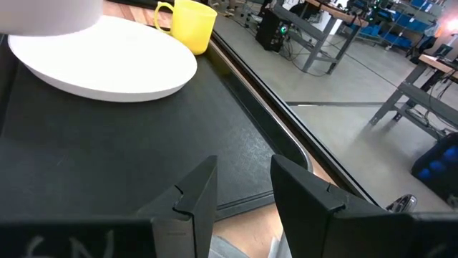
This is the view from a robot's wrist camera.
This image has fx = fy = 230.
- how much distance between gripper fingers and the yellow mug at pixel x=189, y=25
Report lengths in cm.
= 41.9
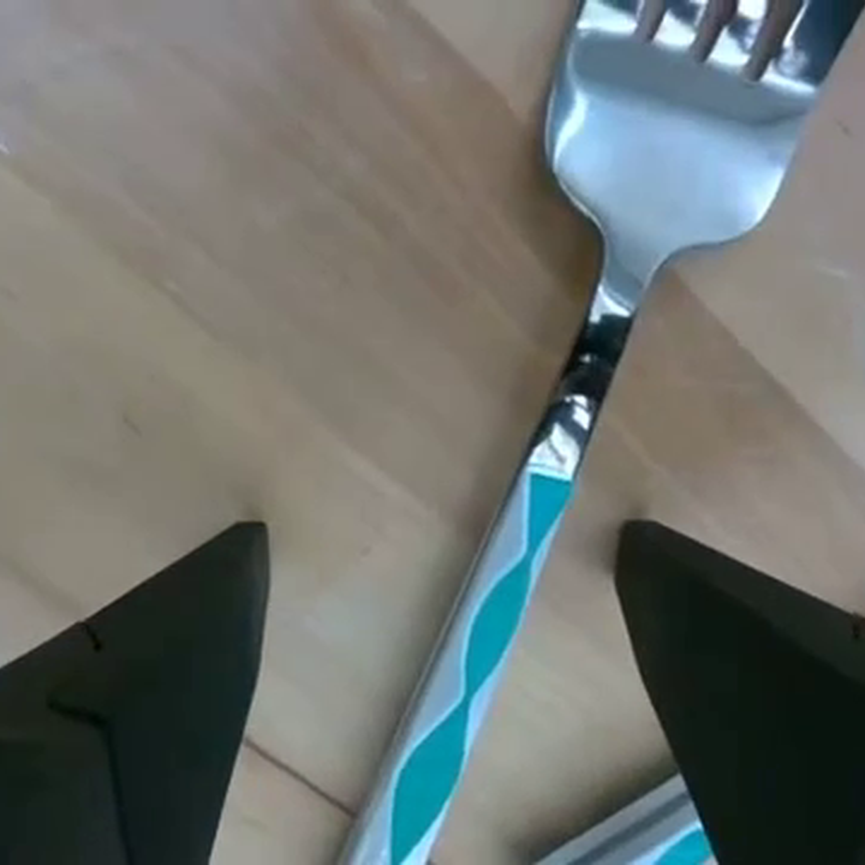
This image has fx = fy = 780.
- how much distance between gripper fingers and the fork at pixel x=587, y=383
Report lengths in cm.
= 3.2
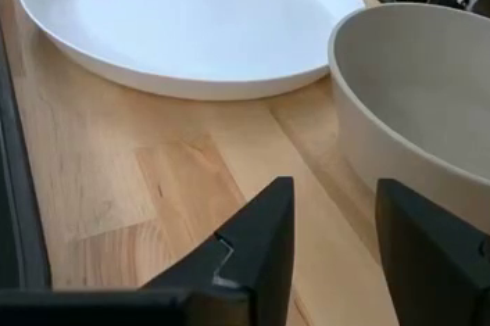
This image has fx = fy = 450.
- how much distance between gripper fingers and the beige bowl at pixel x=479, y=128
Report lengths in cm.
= 23.3
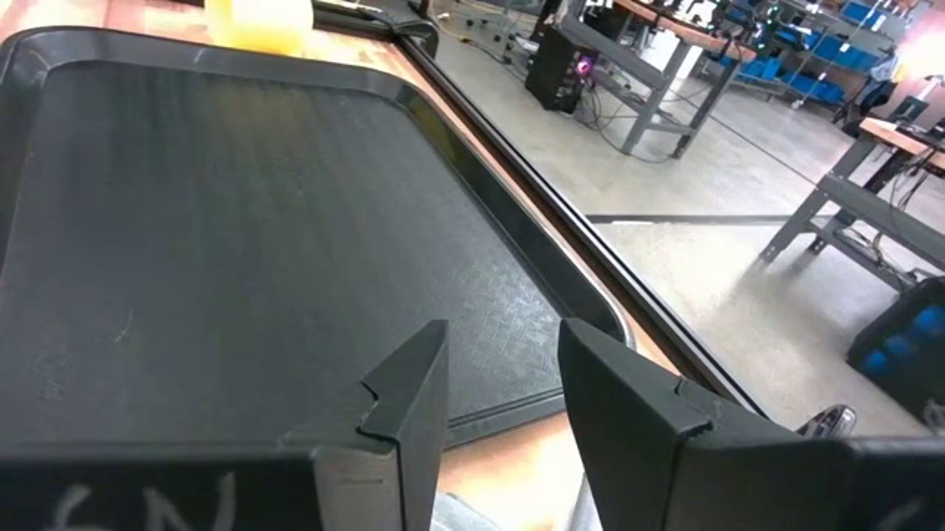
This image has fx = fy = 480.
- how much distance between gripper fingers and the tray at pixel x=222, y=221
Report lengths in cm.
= 26.5
